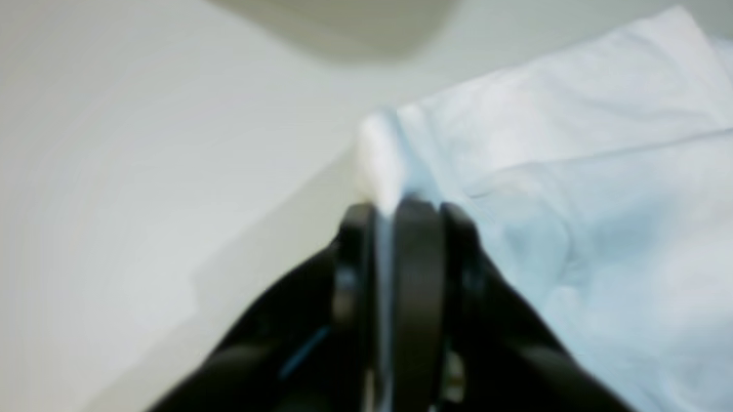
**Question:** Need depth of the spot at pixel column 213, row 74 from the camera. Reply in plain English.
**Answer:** Looks like 0.241 meters.

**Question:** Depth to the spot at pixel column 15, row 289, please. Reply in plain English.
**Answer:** I'd estimate 0.201 meters.

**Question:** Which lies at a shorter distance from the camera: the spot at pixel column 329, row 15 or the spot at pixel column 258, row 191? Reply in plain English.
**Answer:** Looks like the spot at pixel column 258, row 191.

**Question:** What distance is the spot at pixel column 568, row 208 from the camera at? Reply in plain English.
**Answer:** Somewhere near 0.212 meters.

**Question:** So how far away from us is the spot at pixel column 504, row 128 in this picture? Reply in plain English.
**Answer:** I'd estimate 0.224 meters.

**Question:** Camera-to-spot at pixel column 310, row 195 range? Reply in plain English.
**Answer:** It's roughly 0.226 meters from the lens.

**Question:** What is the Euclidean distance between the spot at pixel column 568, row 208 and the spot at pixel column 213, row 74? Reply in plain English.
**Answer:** Best guess: 0.153 meters.

